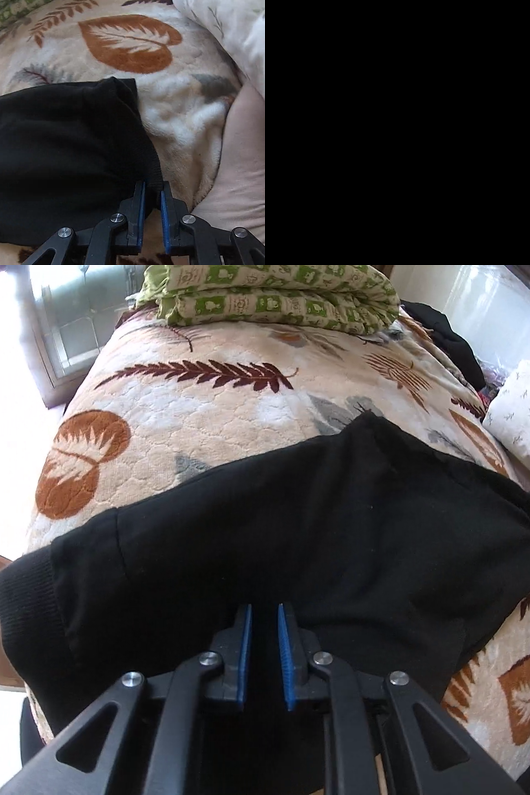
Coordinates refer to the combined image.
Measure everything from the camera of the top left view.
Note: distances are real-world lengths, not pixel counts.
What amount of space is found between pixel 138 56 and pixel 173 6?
14.4 cm

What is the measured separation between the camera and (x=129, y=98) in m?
0.14

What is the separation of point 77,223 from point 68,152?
56 millimetres

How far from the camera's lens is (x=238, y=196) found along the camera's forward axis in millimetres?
96

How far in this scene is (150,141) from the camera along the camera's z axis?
122 millimetres

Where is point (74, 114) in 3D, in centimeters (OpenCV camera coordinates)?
(-5.0, -1.6, 14.0)

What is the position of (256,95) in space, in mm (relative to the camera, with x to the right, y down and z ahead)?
(88, -29, 95)

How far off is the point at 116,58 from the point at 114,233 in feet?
0.56

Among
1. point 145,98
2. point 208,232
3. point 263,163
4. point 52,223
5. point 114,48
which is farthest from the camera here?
point 114,48

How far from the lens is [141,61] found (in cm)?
17.1

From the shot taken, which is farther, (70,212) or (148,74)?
(148,74)

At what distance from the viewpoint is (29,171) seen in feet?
0.41

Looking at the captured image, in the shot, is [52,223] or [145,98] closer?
[52,223]

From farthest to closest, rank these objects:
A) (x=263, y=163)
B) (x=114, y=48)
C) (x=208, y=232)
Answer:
(x=114, y=48) > (x=263, y=163) > (x=208, y=232)

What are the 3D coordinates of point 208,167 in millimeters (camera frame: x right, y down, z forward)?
(63, 29, 128)

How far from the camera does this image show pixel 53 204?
4.60 inches

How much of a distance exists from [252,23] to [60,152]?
16.1cm

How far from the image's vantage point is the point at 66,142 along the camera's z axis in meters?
0.13

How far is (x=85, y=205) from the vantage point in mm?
115

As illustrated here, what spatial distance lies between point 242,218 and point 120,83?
0.465 ft

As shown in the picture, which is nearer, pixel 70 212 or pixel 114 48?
pixel 70 212

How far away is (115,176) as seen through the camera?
119 millimetres

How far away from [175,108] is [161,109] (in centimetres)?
1.3
